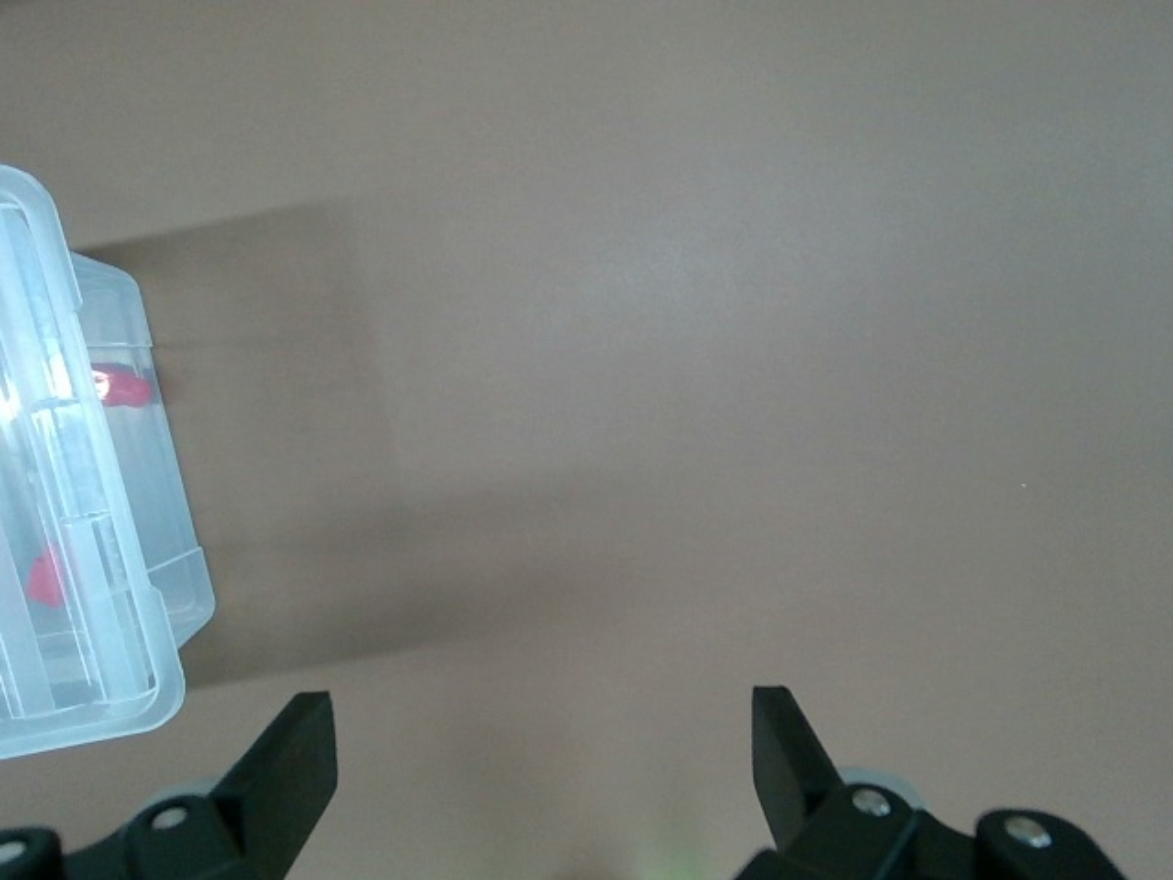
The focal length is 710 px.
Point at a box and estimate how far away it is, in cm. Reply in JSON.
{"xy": [103, 569], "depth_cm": 50.2}
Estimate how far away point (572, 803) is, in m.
0.70
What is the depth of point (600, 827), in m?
0.70
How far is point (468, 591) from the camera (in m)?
0.67
